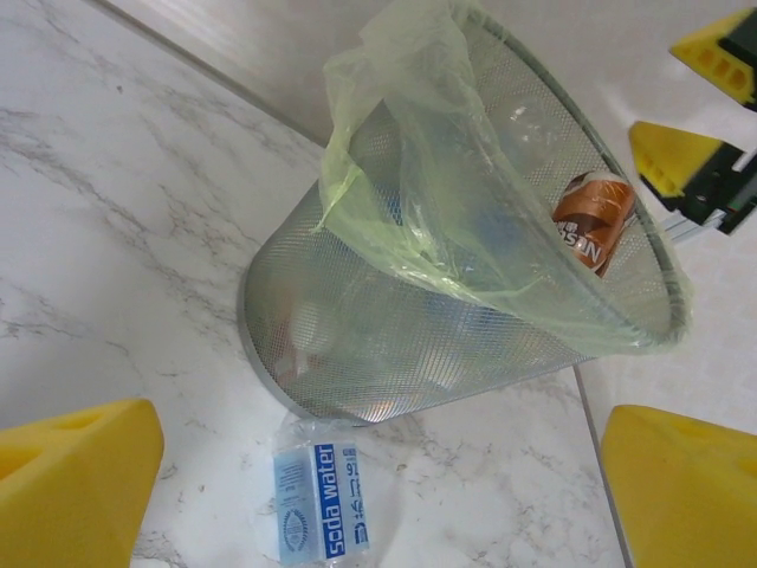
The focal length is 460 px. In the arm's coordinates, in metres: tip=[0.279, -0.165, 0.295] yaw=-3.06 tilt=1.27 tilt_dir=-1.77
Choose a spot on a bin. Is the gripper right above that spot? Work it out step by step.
Bin: pixel (390, 337)
Spot straight below the gripper: (61, 551)
Gap right in the picture ≈ 0.114 m
Gap up in the picture ≈ 0.119 m
Picture right, in the arm's axes = (cos(yaw), sin(yaw)) = (cos(-3.06), sin(-3.06)) = (-0.997, -0.082)
Picture up, in the arm's axes = (-sin(yaw), cos(yaw)) = (0.082, -0.997)
Move = gap right * picture right + gap up * picture up = 0.114 * (-0.997, -0.082) + 0.119 * (0.082, -0.997) = (-0.104, -0.128) m
Target = tip + move = (0.279, -0.165) + (-0.104, -0.128) = (0.175, -0.293) m
Distance to move = sqrt((-0.104)^2 + (-0.128)^2) = 0.165 m
Lined up (within 0.02 m)? 0.165 >= 0.02, so no
